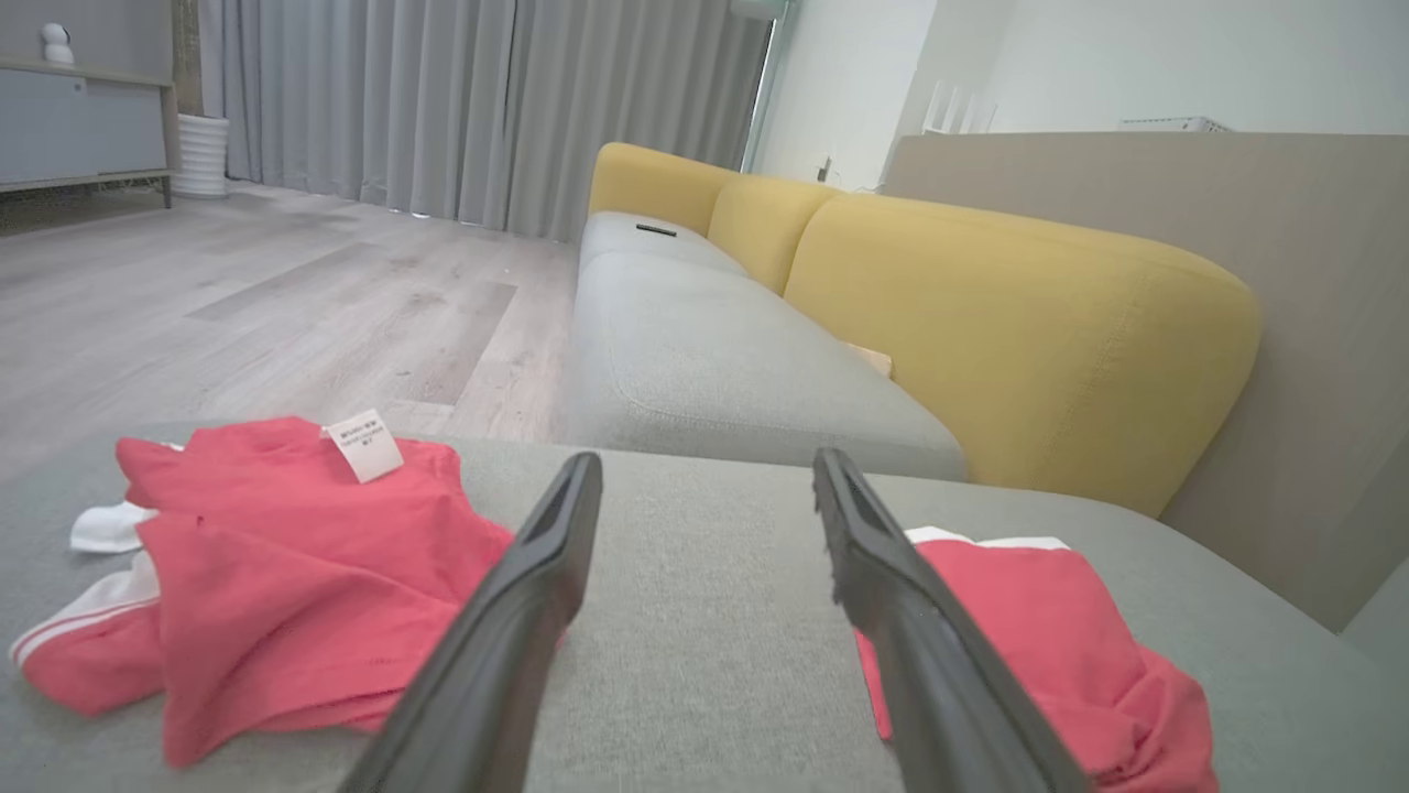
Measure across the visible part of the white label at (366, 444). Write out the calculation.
True size: about 3.4 cm
Endpoints: (349, 419), (385, 473)
Size in pixels = sqrt((385 - 349)^2 + (473 - 419)^2) = 65 px
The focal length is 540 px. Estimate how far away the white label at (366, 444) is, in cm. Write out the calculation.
Distance from the camera = focal length * true size / size in pixels = 540 * 3.4 / 65 = 28.2 cm
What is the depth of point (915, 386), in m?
1.022
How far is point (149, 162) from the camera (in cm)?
199.3
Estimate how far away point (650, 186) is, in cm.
273.0
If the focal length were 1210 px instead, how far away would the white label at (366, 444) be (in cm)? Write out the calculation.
Distance from the camera = focal length * true size / size in pixels = 1210 * 3.4 / 65 = 63.3 cm
